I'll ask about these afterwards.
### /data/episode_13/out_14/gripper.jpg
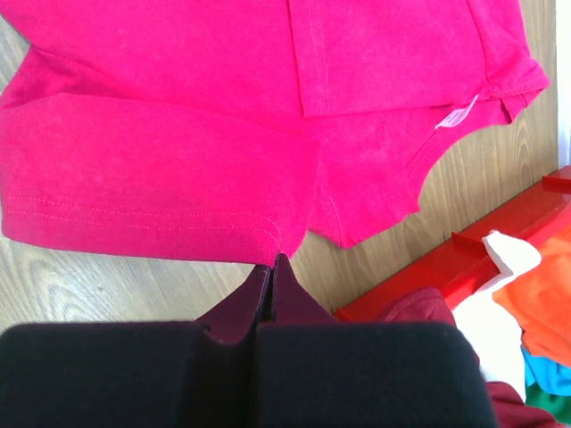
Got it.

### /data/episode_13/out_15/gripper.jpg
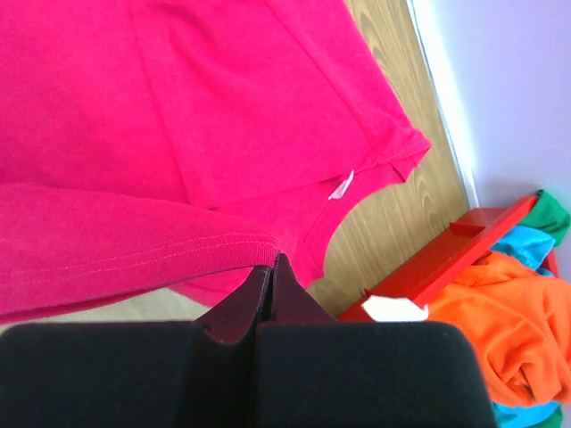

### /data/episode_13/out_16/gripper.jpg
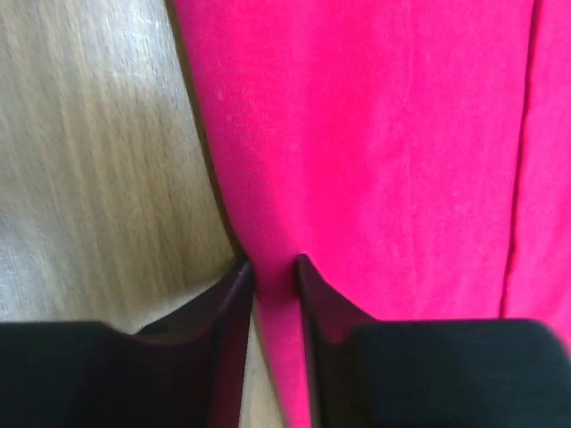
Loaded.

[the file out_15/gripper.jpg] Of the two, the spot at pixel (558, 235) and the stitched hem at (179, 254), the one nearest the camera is the stitched hem at (179, 254).
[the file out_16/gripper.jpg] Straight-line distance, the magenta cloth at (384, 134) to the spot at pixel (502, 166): 9.5cm.
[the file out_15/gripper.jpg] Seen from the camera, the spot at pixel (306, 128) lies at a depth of 33.3cm.
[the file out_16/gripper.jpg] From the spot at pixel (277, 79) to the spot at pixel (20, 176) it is 9.1cm.
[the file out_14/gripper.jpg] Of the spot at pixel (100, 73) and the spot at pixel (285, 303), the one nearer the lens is the spot at pixel (285, 303).
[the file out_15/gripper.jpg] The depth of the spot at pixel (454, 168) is 43.7cm.
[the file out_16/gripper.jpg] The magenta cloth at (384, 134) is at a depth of 15.9cm.
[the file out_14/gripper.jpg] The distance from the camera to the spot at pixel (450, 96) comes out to 31.5cm.
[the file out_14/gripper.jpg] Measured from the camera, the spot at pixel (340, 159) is 28.4cm away.
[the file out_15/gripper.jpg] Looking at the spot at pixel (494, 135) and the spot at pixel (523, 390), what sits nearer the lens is the spot at pixel (523, 390).
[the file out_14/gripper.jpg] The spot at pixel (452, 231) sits 35.1cm from the camera.
